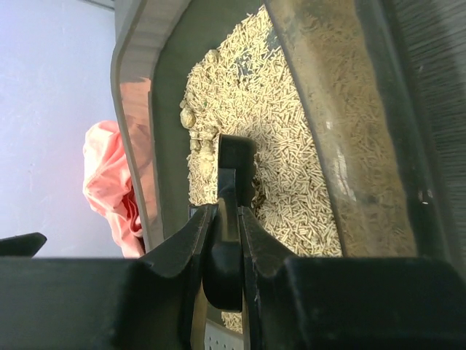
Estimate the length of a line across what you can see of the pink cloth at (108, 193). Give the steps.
Actual span: about 23.0 cm
Edge pixels: (94, 125), (120, 246)
Span in the image = sqrt((120 - 94)^2 + (246 - 125)^2) = 124 px
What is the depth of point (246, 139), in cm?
20.5
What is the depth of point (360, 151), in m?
0.113
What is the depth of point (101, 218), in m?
0.682
